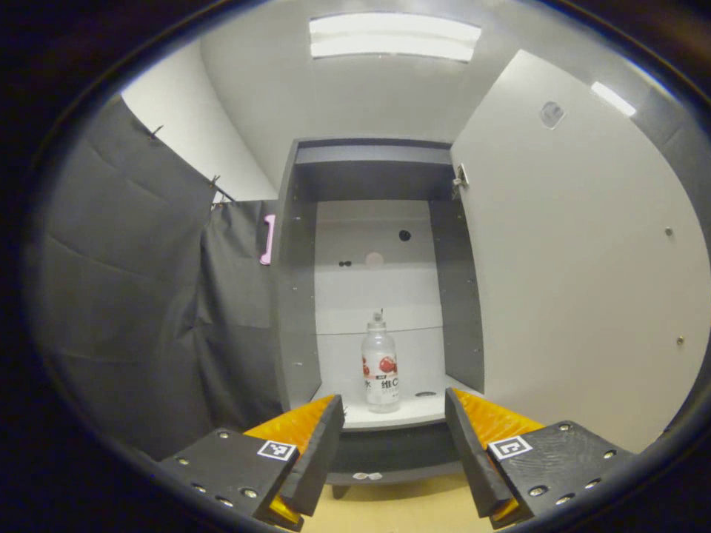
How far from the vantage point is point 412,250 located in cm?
72.1

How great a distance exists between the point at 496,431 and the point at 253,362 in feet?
4.108

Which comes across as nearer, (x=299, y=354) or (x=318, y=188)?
(x=299, y=354)

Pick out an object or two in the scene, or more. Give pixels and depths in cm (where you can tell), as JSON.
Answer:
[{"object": "open grey cabinet", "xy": [297, 295], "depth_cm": 50.2}, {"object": "pale cabinet door", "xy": [572, 267]}, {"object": "clear bottle", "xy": [380, 369]}]

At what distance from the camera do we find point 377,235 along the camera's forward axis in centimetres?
73.8

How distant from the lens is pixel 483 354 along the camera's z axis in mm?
385

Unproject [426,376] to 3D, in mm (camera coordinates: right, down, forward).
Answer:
(203, 373, 611)

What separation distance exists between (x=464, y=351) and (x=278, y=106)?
3.088m

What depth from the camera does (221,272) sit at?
1.262 meters

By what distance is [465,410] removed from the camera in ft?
0.343

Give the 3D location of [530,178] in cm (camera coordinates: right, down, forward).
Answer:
(22.8, -13.7, 23.0)

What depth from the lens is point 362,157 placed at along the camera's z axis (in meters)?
0.507

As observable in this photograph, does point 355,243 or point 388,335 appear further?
point 355,243

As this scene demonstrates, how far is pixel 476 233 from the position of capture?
0.405 metres

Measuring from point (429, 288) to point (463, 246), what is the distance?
0.235 meters

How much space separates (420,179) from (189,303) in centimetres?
132.9

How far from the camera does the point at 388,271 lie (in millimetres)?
704

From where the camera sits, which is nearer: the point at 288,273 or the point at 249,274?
the point at 288,273
